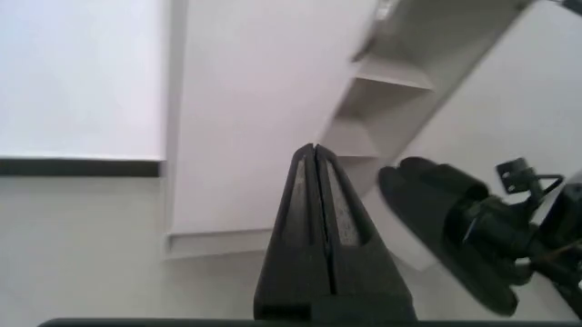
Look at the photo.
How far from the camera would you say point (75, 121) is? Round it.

41 centimeters

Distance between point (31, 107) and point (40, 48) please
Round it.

8 centimeters

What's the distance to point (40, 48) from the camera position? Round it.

34 centimeters

